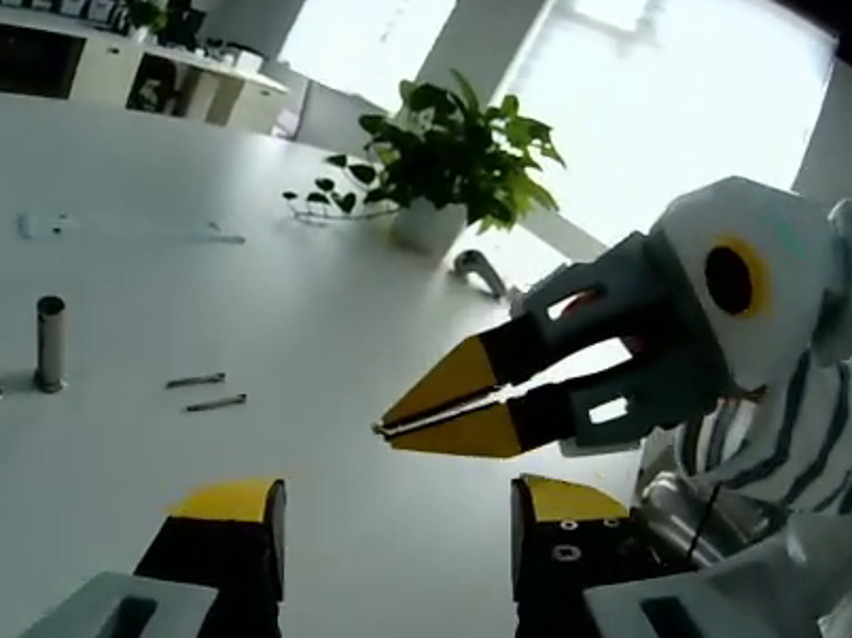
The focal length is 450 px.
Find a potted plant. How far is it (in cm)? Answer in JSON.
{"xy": [450, 164], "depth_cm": 79.3}
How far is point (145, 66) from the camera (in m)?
3.137
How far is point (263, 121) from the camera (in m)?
3.070
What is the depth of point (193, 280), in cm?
44.0
